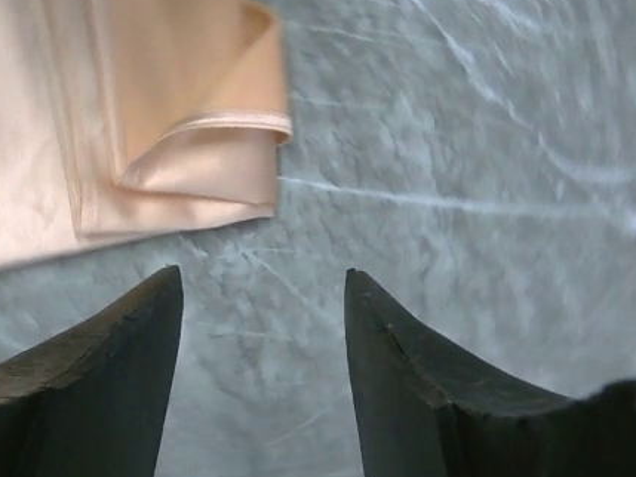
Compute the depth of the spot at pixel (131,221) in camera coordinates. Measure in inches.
9.3 inches.

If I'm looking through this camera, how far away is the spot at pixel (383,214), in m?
0.293 metres.

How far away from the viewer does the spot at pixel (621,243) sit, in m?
0.337 metres.

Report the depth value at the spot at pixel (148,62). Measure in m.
0.247 metres.

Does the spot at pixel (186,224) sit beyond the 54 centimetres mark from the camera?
Nope.

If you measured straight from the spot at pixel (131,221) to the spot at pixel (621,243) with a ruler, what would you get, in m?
0.268 metres.

